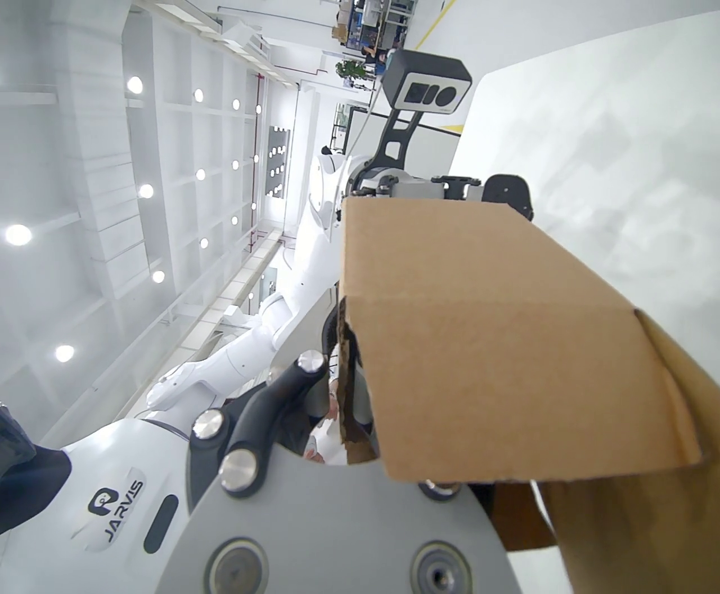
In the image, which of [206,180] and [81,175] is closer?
[81,175]

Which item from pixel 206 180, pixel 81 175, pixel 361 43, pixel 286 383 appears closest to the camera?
pixel 286 383

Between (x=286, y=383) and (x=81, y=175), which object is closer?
(x=286, y=383)

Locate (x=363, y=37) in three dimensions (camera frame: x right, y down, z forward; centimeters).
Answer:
(10.9, -358.2, 370.5)

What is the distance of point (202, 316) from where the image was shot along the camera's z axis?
5.74 metres

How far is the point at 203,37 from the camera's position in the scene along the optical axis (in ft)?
13.37

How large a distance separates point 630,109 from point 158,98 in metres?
5.50

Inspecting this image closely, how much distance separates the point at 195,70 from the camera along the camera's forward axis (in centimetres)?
422.5

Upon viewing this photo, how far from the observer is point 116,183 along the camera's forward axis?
12.318ft

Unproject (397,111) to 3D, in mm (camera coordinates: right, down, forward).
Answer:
(38, -159, 241)

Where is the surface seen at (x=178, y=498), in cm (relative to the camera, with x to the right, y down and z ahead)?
(-24.9, 30.1, 34.5)

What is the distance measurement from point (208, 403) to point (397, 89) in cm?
62.0

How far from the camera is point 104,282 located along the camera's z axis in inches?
152.74

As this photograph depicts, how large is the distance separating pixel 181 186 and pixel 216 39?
2.49m

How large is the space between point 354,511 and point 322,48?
557.1cm

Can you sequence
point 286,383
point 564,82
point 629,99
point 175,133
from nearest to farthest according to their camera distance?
point 286,383 < point 629,99 < point 564,82 < point 175,133

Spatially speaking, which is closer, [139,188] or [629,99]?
[629,99]

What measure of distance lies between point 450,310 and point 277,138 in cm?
706.7

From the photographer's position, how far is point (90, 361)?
146.53 inches

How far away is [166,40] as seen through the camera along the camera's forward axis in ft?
11.94

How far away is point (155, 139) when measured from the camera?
3.94 metres

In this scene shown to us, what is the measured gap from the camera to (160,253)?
4645 millimetres

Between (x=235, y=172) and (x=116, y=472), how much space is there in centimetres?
692.2
